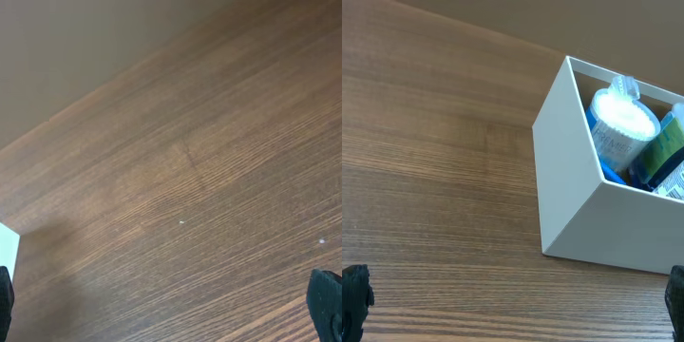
1. The jar @ (624, 123) and the container @ (582, 190): which is further from the camera? Format: JSON
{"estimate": "jar"}
2. Find the distance between the spot at (373, 281) and the camera. Give it in inches. Format: JSON
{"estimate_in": 8.4}
3. Looking at this photo, is the spot at (544, 139) or the spot at (432, 75) farther from where the picture was taken? Format: JSON
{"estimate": "spot at (432, 75)"}
4. Is the spot at (627, 223) at less than 4 inches from the camera? Format: JSON
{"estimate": false}
5. Order the spot at (622, 316) and the spot at (443, 134) by distance to the camera: which is closest? Format: JSON
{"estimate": "spot at (622, 316)"}
6. Depth of the spot at (385, 285) from the viewer, in inches? Format: JSON
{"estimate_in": 8.5}
7. Between the spot at (443, 134) and the spot at (432, 75), how far is it, in inches? Format: JSON
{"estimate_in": 4.5}
